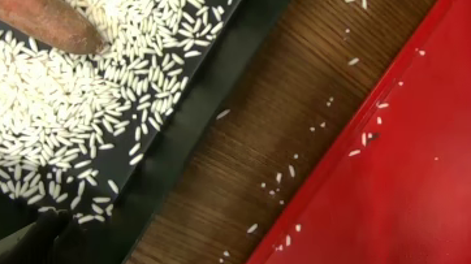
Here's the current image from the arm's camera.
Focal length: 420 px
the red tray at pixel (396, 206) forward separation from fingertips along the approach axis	0.105 metres
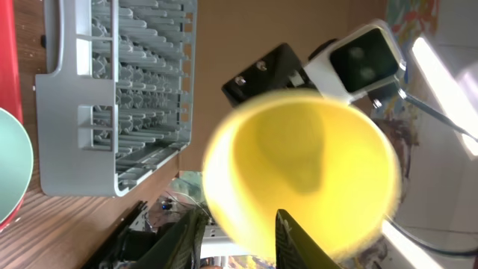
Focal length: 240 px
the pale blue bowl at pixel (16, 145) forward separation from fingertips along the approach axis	0.142 metres
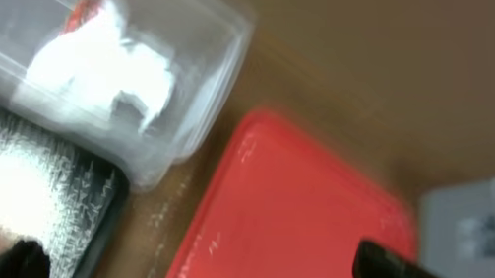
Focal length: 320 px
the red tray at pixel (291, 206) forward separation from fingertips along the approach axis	0.247 metres
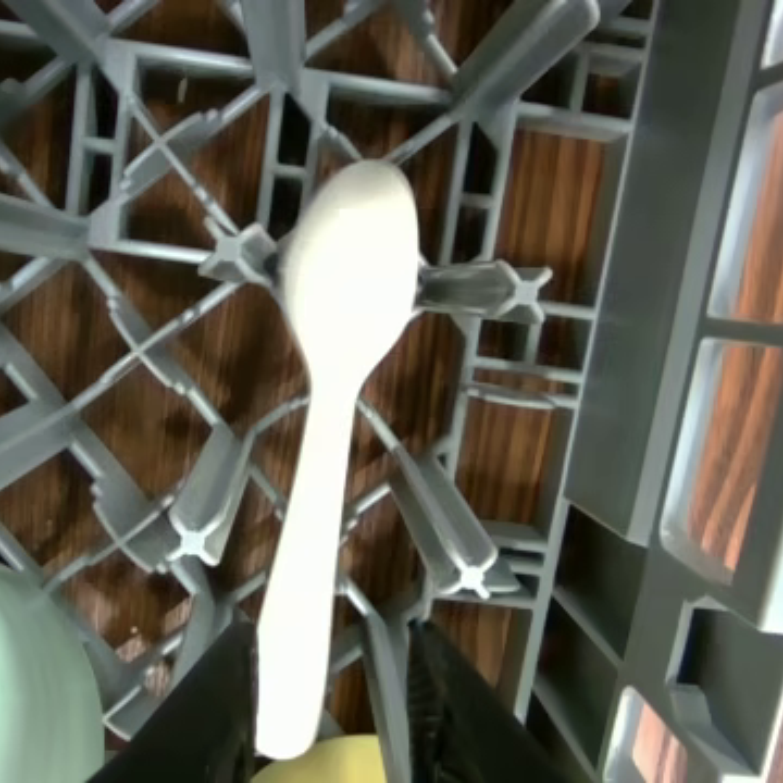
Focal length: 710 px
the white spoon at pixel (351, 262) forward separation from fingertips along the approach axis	0.072 metres
